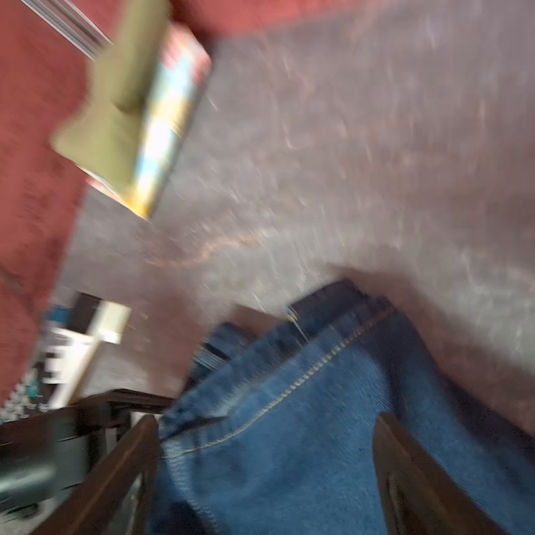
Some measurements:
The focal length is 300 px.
(1) In a horizontally flipped copy of this photo, which side of the denim located at column 277, row 440 would the floral skirt located at column 166, row 129 be on: left or right?
Solution: Right.
(2) If the floral skirt located at column 166, row 129 were turned to face toward the denim located at column 277, row 440, which way would it face in the image, right or left?
Solution: Right.
(3) Suppose the image is mirrored top-to-bottom; is the denim located at column 277, row 440 then positioned higher in it than the olive-green skirt located at column 116, row 115?
Solution: Yes.
(4) Suppose the lens faces south horizontally: is the olive-green skirt located at column 116, row 115 more to the east or west of the image centre?
Solution: East.
